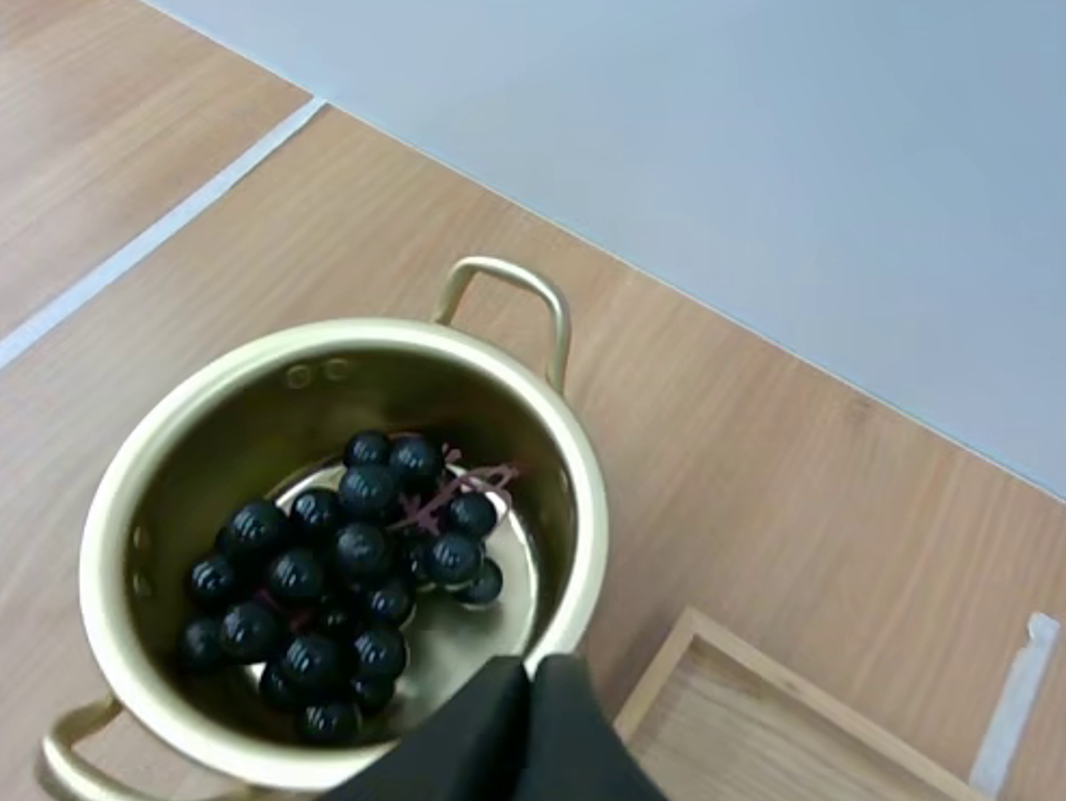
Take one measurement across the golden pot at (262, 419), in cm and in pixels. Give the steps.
Actual size ≈ 16.2 cm
Edge pixels: (90, 643), (590, 447)
Size in the image = sqrt((590 - 90)^2 + (643 - 447)^2) = 537 px
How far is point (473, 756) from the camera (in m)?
0.082
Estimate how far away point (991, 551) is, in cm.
36.2
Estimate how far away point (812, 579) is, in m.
0.349
